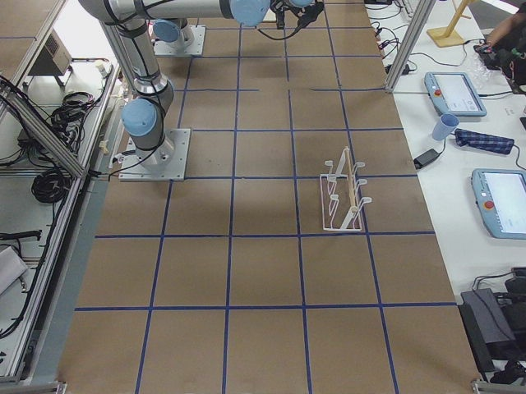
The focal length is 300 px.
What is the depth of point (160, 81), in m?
1.067
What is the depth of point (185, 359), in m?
0.879
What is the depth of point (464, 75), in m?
1.551
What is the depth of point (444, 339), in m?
0.895
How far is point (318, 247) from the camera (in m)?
1.040
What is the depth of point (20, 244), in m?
1.737
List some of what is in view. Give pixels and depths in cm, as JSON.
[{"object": "aluminium frame post", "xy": [402, 62], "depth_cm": 126.4}, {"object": "black laptop bag", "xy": [491, 336], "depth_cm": 89.4}, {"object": "coiled black cables", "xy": [50, 185], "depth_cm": 199.2}, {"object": "black power adapter", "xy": [431, 155], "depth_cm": 130.3}, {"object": "wooden stand", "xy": [448, 35], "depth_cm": 170.5}, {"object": "blue plaid folded umbrella", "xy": [480, 140], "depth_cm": 130.9}]
